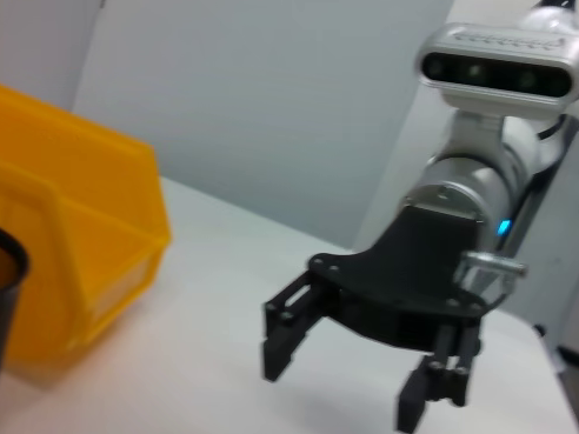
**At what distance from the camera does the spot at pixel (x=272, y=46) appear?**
868 millimeters

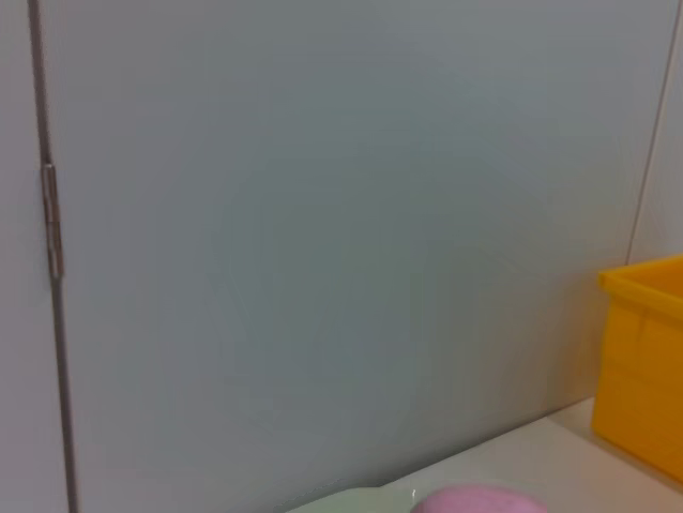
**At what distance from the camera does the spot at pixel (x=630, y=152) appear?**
457 millimeters

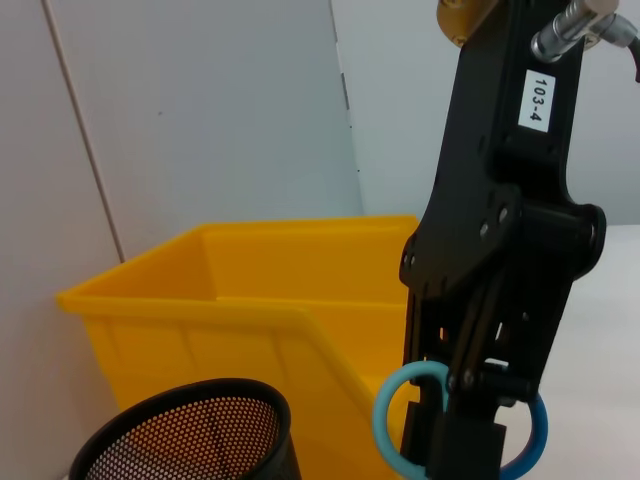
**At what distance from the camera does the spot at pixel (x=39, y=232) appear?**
395 millimeters

